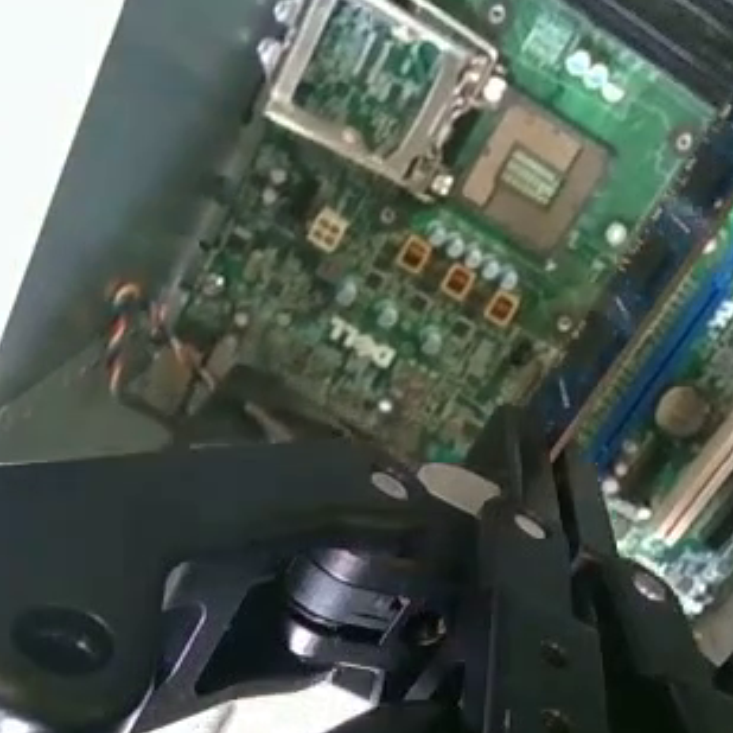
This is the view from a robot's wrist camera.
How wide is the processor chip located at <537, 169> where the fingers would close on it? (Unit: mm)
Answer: 40 millimetres
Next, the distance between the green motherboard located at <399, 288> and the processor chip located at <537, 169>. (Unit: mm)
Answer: 65 millimetres
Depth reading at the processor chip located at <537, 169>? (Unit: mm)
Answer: 326 millimetres
